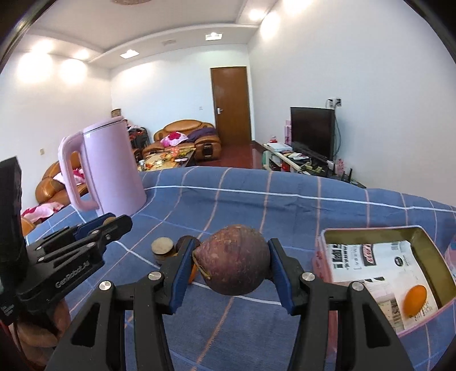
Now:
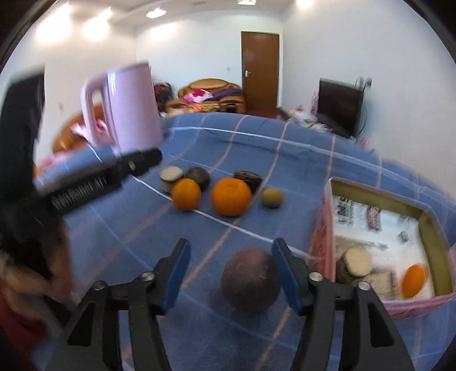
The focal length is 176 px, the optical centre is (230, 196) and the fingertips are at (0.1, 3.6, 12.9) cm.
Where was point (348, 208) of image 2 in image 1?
[342, 253]
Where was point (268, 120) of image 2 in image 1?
[251, 171]
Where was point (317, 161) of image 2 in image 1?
[305, 210]
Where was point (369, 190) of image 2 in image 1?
[360, 231]
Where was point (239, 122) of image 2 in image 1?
[222, 177]
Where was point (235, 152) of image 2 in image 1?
[222, 211]
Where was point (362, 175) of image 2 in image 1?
[351, 214]
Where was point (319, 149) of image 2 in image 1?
[306, 197]
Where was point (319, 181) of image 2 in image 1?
[310, 230]
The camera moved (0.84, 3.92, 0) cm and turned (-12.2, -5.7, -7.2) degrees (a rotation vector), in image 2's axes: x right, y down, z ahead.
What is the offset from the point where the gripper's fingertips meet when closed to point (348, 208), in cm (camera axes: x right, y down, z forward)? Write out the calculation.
Same point in image 1: (342, 253)
Lens distortion: too large to triangulate
Depth ≈ 19.1 cm
Right of the camera ≈ 15.5 cm
Down from the camera ≈ 1.5 cm
Offset = (right, down, depth) - fingertips = (15.5, 1.5, 19.1) - (0.1, 3.6, 12.9) = (15.4, -2.1, 6.2) cm
Between the fingers? no
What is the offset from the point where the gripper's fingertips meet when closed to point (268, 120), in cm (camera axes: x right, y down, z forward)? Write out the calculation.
Same point in image 1: (251, 171)
Lens distortion: too large to triangulate
Depth ≈ 30.1 cm
Right of the camera ≈ 7.2 cm
Down from the camera ≈ -14.3 cm
Offset = (right, down, depth) - fingertips = (7.2, -14.3, 30.1) - (0.1, 3.6, 12.9) = (7.1, -17.9, 17.2) cm
Between the fingers? no
